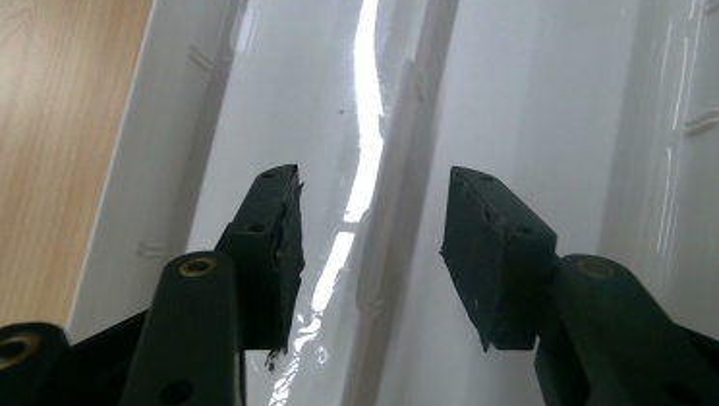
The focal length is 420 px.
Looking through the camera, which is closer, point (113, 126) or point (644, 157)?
point (644, 157)

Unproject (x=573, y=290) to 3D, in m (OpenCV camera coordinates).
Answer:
(0.035, 0.015, 0.070)

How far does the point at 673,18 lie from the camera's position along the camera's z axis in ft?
0.425

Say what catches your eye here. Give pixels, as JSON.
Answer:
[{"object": "raised ridge", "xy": [393, 265]}]

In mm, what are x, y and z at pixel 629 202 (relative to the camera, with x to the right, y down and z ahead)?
(83, 0, 131)

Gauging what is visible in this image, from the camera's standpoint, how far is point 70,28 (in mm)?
316

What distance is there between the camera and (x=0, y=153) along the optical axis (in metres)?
0.313

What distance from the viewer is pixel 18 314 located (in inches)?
11.48

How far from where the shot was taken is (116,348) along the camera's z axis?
6.8cm

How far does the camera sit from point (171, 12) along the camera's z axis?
0.151 metres

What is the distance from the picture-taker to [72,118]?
0.999 ft

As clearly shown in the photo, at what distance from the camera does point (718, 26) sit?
0.116 meters

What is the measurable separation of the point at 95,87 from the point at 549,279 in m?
0.338

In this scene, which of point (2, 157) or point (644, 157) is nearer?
point (644, 157)

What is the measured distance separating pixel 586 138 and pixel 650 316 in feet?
0.300

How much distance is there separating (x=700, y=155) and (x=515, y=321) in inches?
3.10

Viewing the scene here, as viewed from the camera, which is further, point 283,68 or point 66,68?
point 66,68
